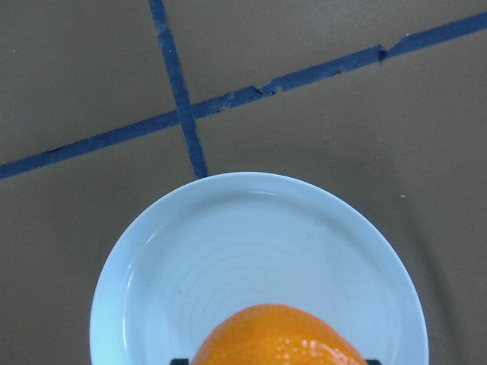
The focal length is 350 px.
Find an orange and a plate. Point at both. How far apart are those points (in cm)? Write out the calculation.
Orange: pixel (266, 334), depth ≈ 13.8 cm
Plate: pixel (236, 241), depth ≈ 21.7 cm
Offset in the image plane ≈ 2.7 cm
Depth offset = 21.7 - 13.8 = 7.9 cm
Straight-line distance = sqrt(offset in the image plane^2 + depth offset^2) = sqrt(2.7^2 + 7.9^2) = 8.3 cm
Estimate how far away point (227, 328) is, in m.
0.15
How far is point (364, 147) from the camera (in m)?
0.21
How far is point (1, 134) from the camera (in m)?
0.25
